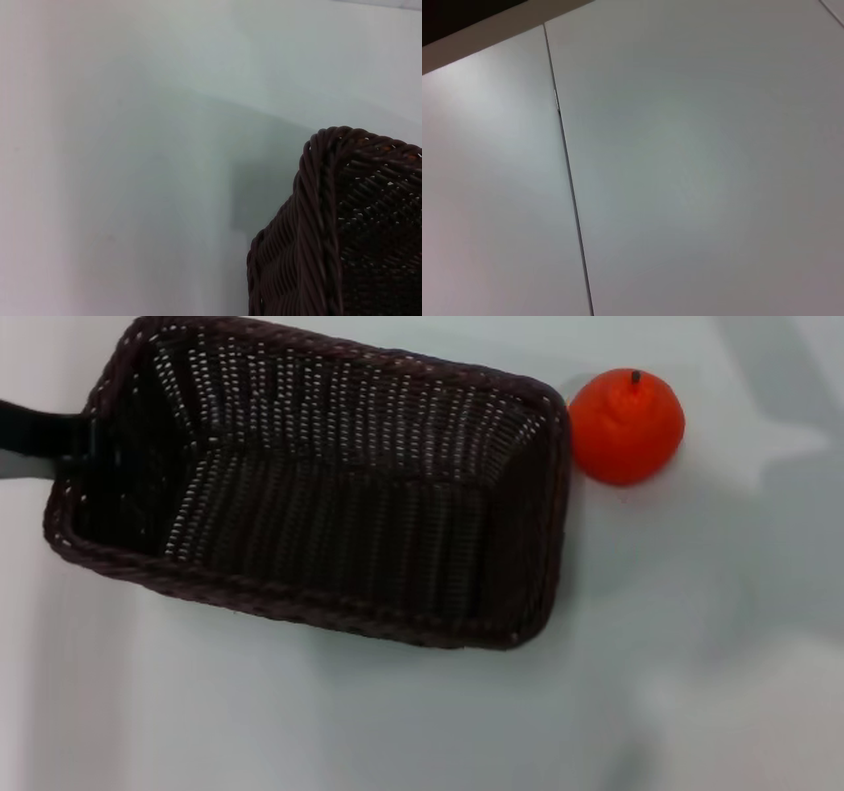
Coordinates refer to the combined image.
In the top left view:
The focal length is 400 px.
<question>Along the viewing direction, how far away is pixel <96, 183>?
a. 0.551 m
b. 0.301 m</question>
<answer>b.</answer>
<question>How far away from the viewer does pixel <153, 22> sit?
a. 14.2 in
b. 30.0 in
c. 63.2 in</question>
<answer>a.</answer>
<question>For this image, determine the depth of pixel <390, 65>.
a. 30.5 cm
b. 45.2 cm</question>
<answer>b.</answer>
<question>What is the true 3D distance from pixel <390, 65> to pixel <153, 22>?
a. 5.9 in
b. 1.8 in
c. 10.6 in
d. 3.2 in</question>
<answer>c.</answer>
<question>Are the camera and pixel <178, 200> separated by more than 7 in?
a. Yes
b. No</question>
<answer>a.</answer>
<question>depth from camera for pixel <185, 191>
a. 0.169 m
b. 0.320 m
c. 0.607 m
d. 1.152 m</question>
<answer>b.</answer>
